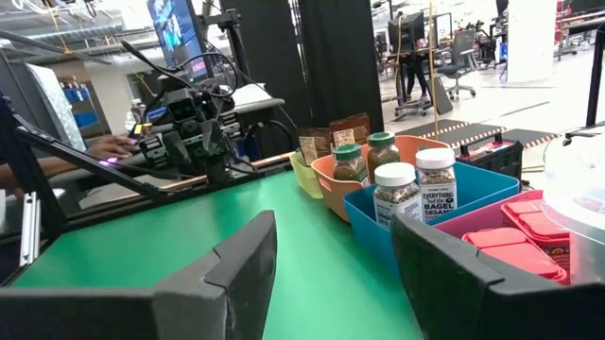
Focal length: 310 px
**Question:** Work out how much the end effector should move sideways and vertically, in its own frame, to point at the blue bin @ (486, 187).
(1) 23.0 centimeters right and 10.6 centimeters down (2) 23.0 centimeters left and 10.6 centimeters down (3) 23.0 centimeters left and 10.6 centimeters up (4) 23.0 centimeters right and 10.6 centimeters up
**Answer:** (1) 23.0 centimeters right and 10.6 centimeters down

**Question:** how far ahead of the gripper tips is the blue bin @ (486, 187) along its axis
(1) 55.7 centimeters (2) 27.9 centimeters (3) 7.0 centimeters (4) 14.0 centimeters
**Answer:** (2) 27.9 centimeters

